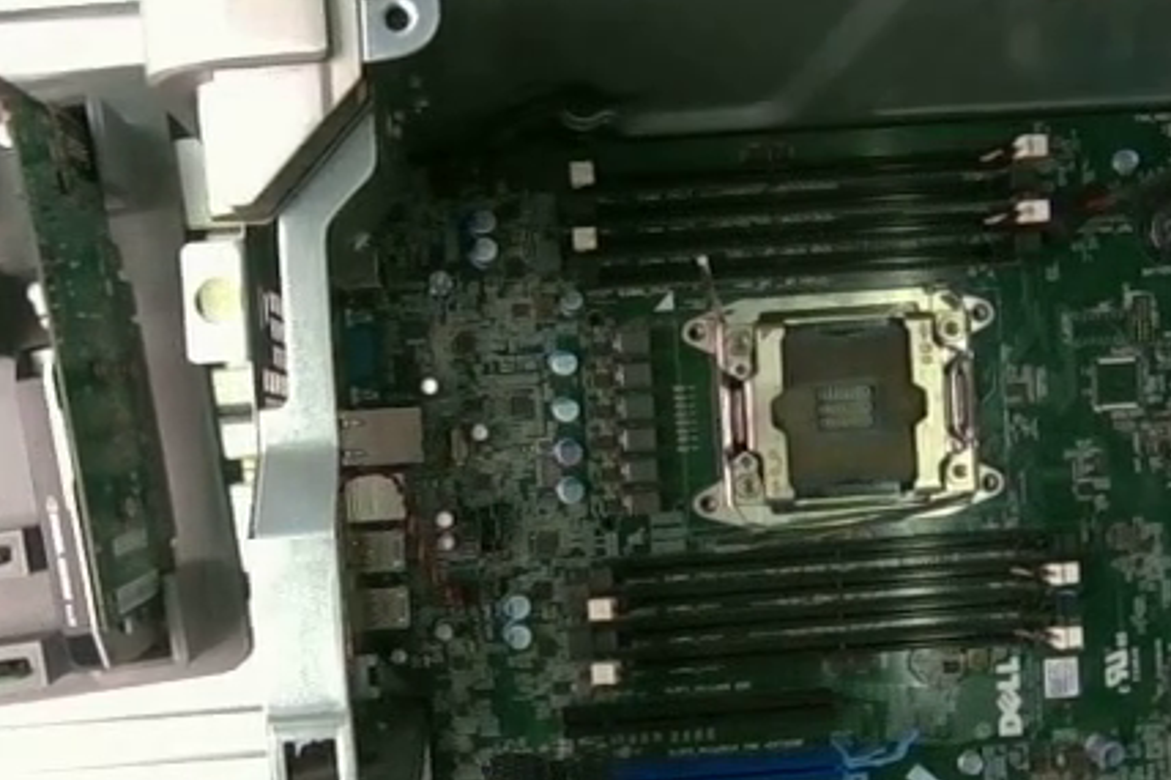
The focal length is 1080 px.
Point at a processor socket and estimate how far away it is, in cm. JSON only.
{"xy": [846, 425], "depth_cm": 35.0}
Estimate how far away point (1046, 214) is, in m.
0.33
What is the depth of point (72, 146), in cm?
31.7
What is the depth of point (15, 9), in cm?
36.8
